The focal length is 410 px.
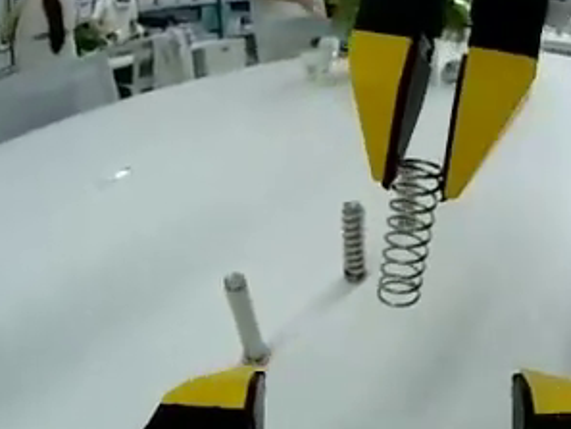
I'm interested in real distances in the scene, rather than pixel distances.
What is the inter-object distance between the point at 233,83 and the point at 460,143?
1.05 m

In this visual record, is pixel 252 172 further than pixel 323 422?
Yes

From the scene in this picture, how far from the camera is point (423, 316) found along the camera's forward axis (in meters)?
0.23

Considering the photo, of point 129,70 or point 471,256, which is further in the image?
point 129,70

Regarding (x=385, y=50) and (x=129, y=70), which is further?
(x=129, y=70)

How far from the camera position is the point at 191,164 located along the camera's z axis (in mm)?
527

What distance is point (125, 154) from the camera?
0.61 meters

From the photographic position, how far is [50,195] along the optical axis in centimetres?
49.5

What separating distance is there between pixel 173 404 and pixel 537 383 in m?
0.09

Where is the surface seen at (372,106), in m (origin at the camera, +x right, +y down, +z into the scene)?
(0.025, -0.032, 0.117)

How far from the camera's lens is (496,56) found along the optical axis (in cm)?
9.4

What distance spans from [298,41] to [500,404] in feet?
5.10

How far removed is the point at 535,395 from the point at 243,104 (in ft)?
2.64

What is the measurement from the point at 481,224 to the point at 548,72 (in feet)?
3.32

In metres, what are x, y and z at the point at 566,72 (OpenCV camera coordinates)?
(0.866, -0.455, 1.000)

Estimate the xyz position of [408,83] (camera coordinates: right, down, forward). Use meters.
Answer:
(0.036, -0.039, 0.113)

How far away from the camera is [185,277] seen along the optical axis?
0.30m

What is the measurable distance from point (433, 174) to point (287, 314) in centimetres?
16.4

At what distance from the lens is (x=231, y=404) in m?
0.09

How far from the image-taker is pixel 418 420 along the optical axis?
173 mm

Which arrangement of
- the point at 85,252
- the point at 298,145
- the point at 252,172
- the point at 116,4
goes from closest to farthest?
the point at 85,252 < the point at 252,172 < the point at 298,145 < the point at 116,4

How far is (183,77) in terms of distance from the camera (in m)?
2.66

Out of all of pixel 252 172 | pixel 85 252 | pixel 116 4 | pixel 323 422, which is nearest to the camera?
pixel 323 422
